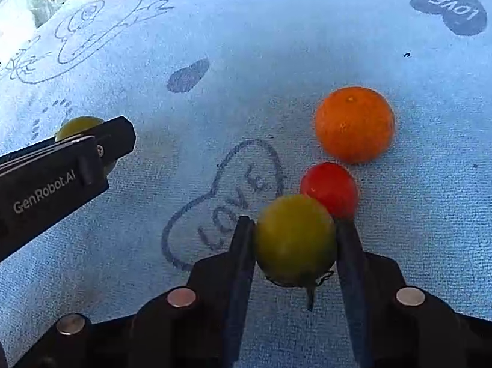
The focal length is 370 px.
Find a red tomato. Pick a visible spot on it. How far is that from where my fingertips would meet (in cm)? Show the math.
Where the fingertips would meet: pixel (295, 238), depth: about 12.9 cm
Red tomato: pixel (330, 188), depth: about 15.8 cm
Ahead = object depth - fingertip depth = 15.8 - 12.9 = 2.9 cm
Right of the fingertips: about 1.5 cm
Down from the fingertips: about -1.4 cm
Straight-line distance = sqrt(ahead^2 + right^2 + down^2) = sqrt(2.9^2 + 1.5^2 + (-1.4)^2) = 3.6 cm
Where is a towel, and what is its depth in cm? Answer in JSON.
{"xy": [447, 103], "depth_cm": 20.3}
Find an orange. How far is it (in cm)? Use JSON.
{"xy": [355, 124], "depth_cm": 17.2}
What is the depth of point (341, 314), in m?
0.137
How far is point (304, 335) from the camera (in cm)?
13.4
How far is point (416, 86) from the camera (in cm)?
21.7
